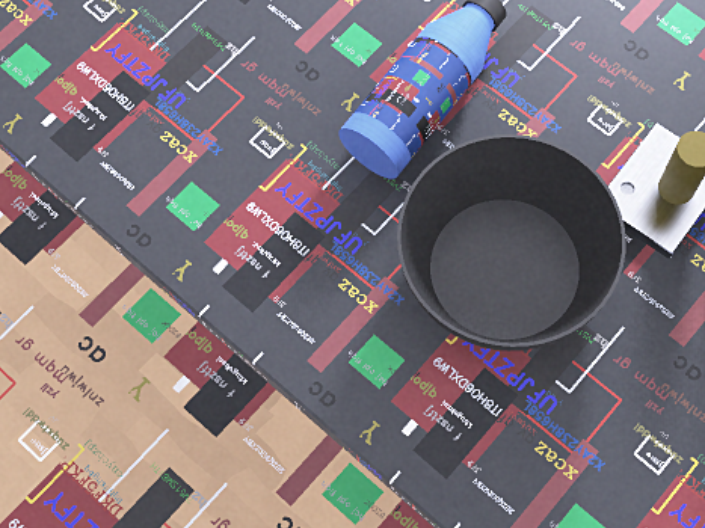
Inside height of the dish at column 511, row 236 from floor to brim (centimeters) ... 5.9 centimetres
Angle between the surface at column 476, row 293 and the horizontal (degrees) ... 0°
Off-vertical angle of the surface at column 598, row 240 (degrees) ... 22°
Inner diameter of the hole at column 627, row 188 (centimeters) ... 1.0 centimetres
